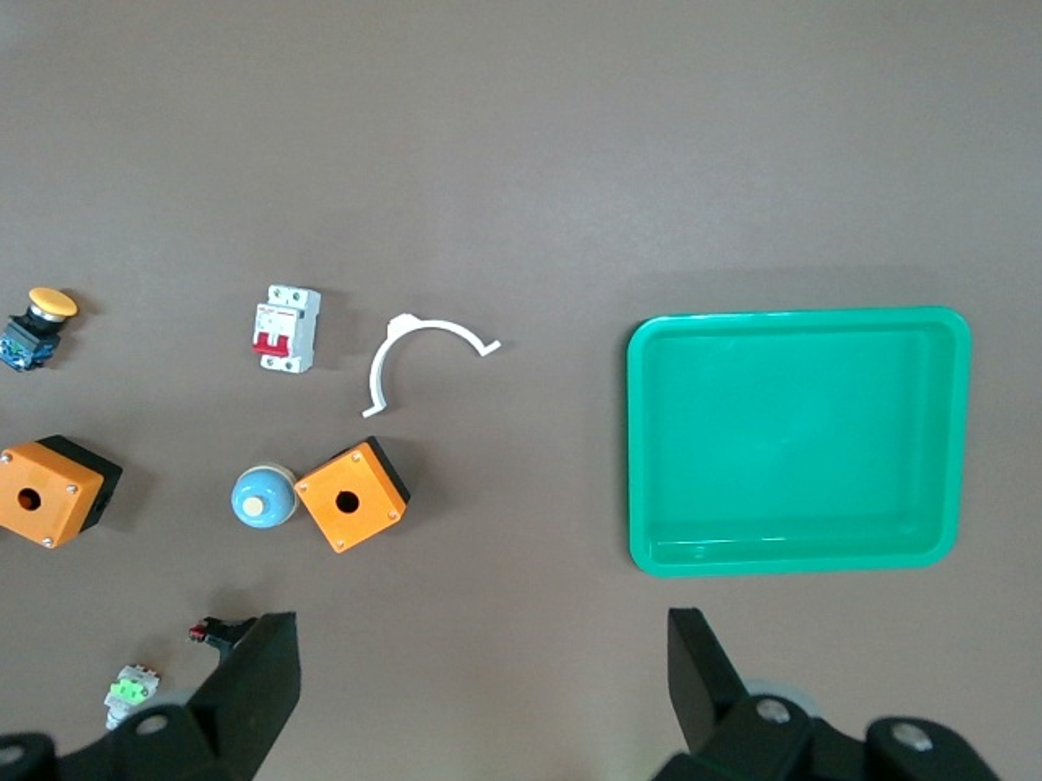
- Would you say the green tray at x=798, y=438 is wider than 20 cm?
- yes
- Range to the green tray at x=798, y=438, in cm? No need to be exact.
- approx. 64 cm
